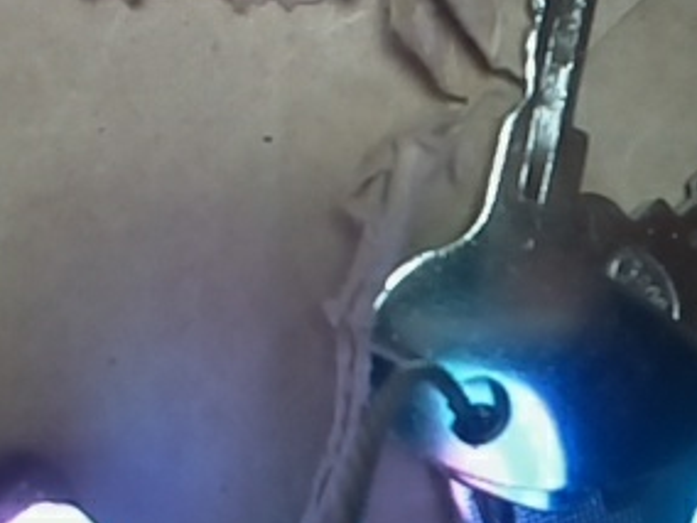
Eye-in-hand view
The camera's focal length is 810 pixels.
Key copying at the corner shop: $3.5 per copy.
Q: does the silver keys at [570, 330] exceed 4.2 cm in distance from the camera
A: yes
Q: What distance separates the spot at [438, 92] from the spot at [538, 423]?
A: roughly 3.2 cm
Q: Depth to the spot at [300, 367], please.
A: roughly 7.2 cm
Q: The spot at [523, 369] from the silver keys at [570, 330], distance?
A: roughly 0.6 cm
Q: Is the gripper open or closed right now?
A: I can't tell, because the gripper's fingers aren't clearly visible in this view.
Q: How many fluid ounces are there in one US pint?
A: There are 16 US fluid ounces in one US pint.
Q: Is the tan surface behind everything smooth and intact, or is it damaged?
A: It is damaged, with ragged, torn-looking edges in places.
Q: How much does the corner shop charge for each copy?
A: $3.5 per copy
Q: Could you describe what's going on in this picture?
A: A shiny metal key lies with its blade pointing toward the top of the picture, and a ring or cord passes through the hole in its head. Behind it is a tan, paper-like surface with ragged, torn-looking edges. Bright bluish-white light glares off the key's head, and there is another bright spot in the bottom left corner.
